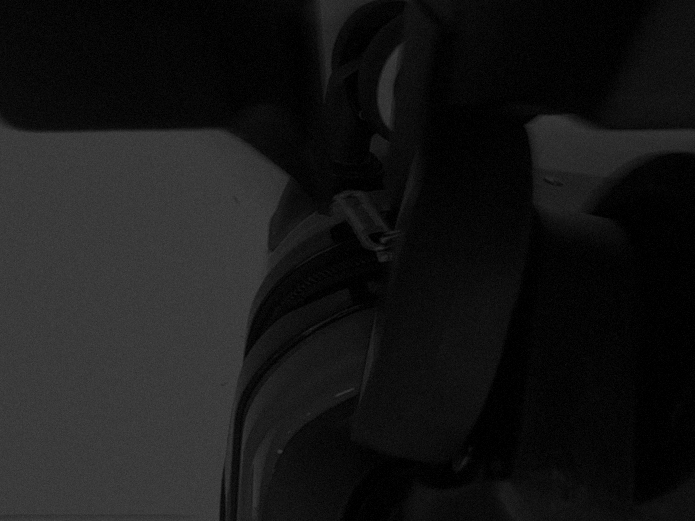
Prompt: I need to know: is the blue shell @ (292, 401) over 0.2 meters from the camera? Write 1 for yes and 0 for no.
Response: 0

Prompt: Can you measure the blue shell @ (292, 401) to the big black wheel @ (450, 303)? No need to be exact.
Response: 0.06 meters

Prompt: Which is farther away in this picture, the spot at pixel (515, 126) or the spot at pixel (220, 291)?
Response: the spot at pixel (220, 291)

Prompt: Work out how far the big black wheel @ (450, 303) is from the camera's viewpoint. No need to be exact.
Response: 0.06 meters

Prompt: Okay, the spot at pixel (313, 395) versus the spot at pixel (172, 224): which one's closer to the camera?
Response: the spot at pixel (313, 395)

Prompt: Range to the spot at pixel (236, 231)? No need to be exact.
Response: 0.25 meters

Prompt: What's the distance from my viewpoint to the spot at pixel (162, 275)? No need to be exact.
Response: 0.26 meters

